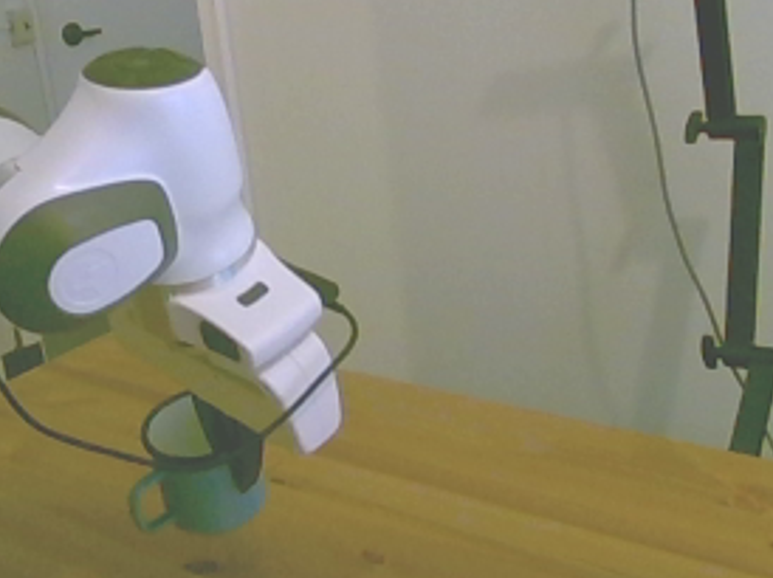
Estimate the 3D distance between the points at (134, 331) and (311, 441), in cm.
17.0
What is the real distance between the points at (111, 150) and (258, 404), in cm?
20.3
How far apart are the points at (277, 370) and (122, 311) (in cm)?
16.6
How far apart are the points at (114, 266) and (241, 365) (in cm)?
11.7
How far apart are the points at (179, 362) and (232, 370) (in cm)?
6.0
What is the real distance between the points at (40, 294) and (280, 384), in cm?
16.0
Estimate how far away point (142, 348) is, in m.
0.80
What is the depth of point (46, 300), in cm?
59.4
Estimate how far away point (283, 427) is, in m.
0.70
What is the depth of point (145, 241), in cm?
61.5
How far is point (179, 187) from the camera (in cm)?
63.6
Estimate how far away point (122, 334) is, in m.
0.81
